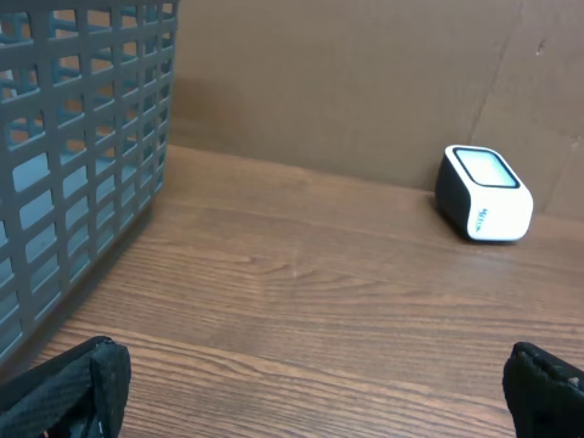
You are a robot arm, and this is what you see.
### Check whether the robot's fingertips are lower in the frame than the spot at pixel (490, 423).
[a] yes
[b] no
[b] no

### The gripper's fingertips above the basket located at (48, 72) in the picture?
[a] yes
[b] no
[b] no

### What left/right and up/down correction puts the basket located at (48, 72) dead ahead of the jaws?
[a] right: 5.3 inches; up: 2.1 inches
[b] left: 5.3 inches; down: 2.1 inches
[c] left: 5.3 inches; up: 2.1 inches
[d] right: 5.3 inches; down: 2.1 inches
[c] left: 5.3 inches; up: 2.1 inches

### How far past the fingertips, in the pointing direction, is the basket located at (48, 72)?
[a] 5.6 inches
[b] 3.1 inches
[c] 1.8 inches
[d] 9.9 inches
[a] 5.6 inches

